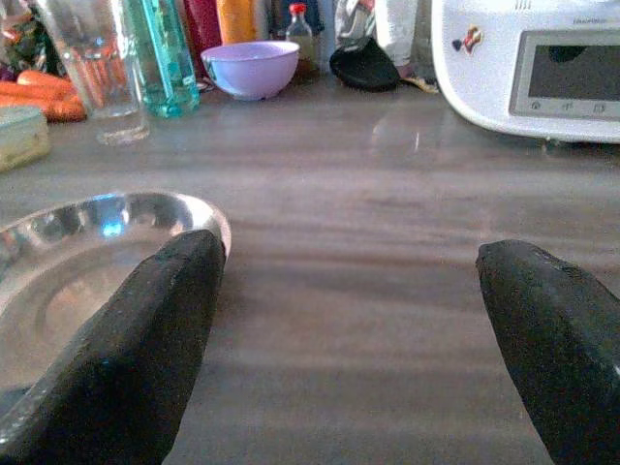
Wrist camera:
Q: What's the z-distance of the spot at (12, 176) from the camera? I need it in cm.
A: 36.1 centimeters.
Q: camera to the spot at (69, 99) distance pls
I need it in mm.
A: The camera is 510 millimeters from the spot at (69, 99).
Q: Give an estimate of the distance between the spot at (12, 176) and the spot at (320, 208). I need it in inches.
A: Around 11.7 inches, point to point.
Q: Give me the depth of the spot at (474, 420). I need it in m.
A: Approximately 0.142 meters.
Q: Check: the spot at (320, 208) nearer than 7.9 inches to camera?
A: No.
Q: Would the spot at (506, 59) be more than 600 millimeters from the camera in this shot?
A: No.
